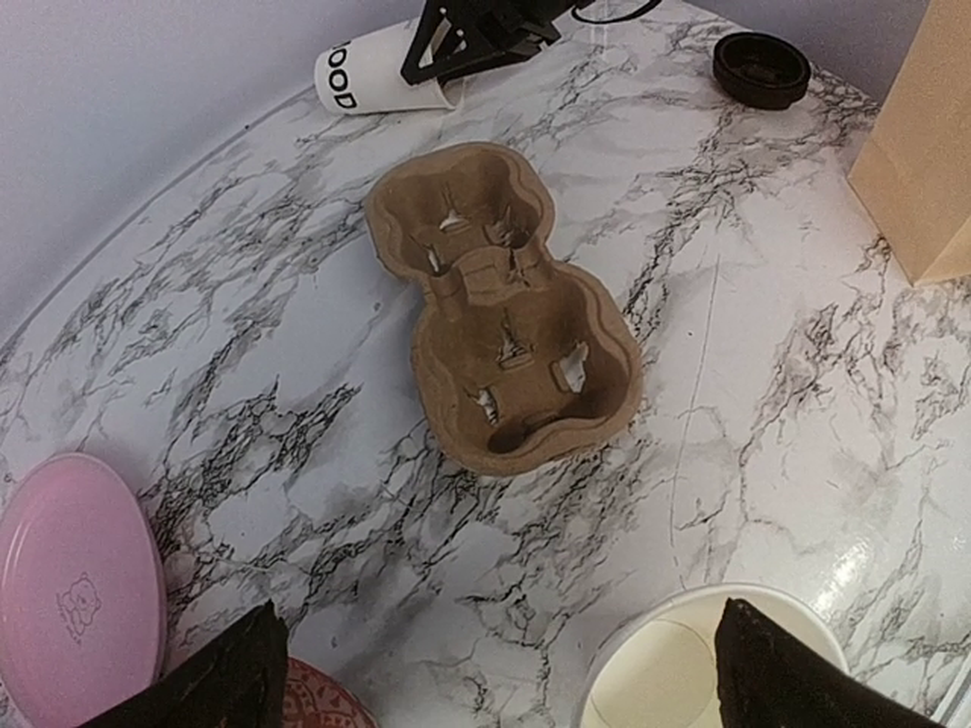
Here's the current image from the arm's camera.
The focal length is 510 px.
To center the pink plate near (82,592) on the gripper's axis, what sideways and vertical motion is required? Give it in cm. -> In the tool frame, pointing the fingers straight at the pink plate near (82,592) calls for a shift of 27.6 centimetres to the left and 14.7 centimetres down.
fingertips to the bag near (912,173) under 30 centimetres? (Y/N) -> N
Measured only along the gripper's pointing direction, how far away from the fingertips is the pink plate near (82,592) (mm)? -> Around 98 millimetres to go.
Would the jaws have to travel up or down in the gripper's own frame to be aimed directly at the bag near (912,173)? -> For pointing at the bag near (912,173), the required vertical shift in the gripper frame is up.
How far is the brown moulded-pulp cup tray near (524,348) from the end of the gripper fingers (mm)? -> About 208 millimetres from the brown moulded-pulp cup tray near (524,348).
